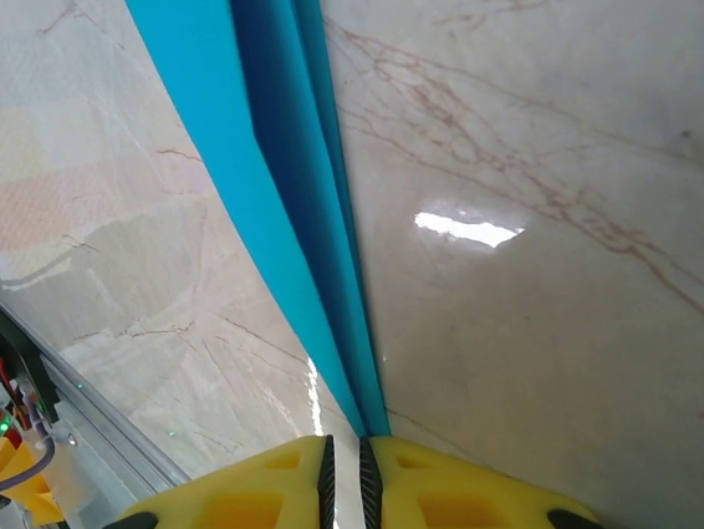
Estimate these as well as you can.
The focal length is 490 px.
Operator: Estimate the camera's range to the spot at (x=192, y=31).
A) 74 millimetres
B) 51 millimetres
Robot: A
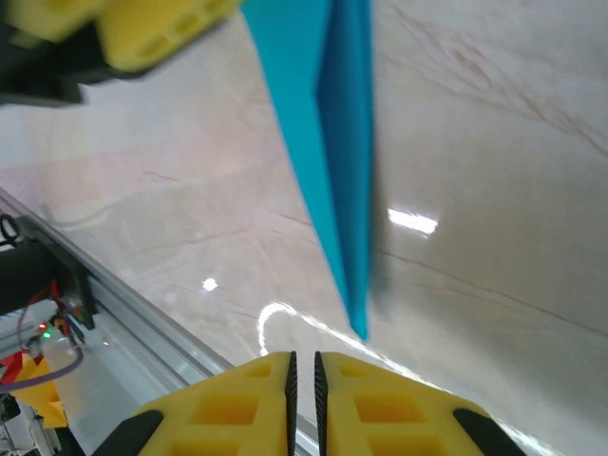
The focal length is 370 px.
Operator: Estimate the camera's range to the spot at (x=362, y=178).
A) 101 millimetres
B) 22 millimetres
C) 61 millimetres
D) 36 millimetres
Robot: A
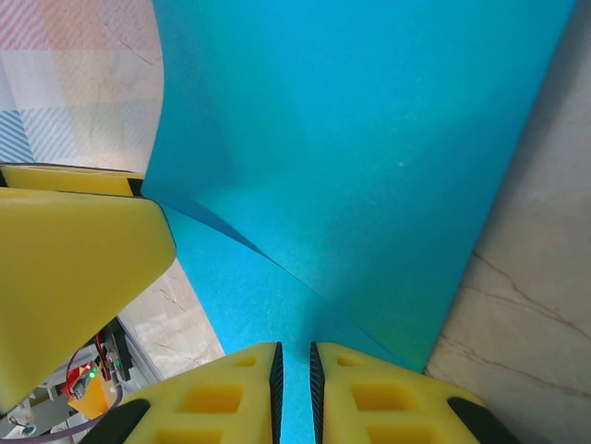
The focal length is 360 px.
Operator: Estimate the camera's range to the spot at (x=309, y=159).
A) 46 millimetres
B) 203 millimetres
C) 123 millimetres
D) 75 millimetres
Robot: D
